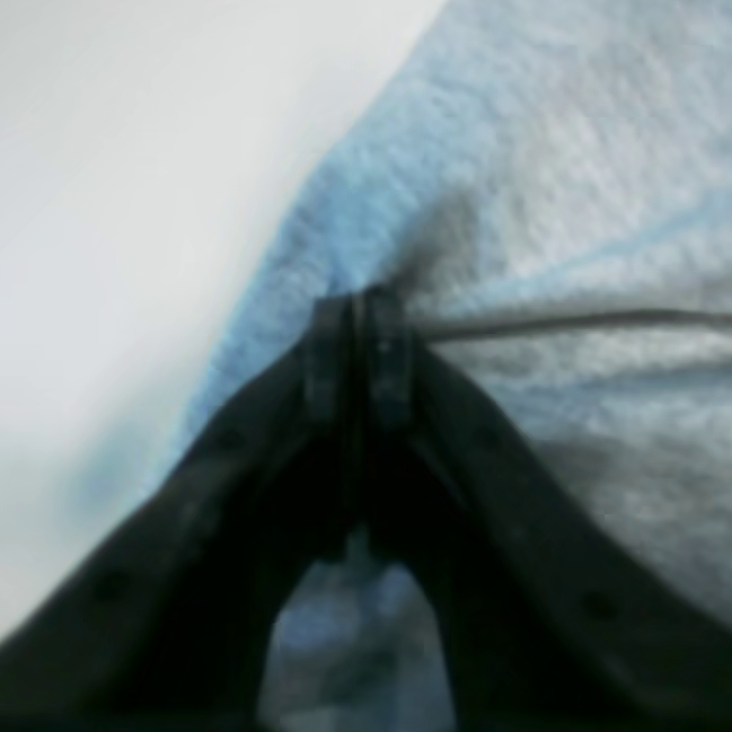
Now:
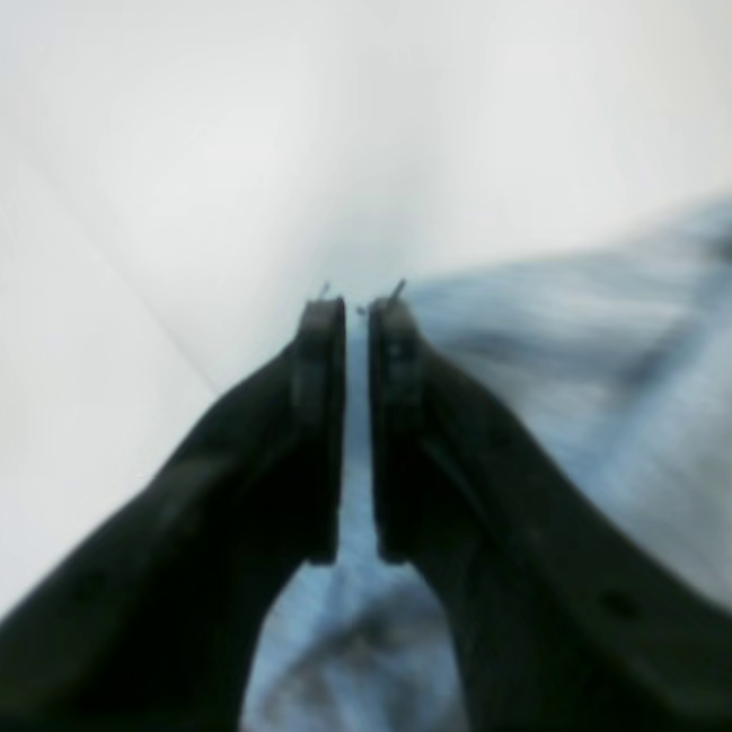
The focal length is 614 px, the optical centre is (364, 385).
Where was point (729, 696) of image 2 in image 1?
on the gripper
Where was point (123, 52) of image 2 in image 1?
out of view
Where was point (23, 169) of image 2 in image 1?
out of view
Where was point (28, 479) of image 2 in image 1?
out of view
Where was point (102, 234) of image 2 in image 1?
out of view
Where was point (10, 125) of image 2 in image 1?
out of view
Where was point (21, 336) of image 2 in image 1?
out of view
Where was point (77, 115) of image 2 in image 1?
out of view
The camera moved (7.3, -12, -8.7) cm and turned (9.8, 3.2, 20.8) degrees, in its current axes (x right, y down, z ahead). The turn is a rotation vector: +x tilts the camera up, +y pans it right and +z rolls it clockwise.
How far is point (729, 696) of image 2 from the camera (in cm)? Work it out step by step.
Match in image 1: it moves with the camera, so can't triangulate
Depth ~ 4.7 cm
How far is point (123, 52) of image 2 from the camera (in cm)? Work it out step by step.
Match in image 1: out of view, so can't triangulate
Depth ~ 21.8 cm
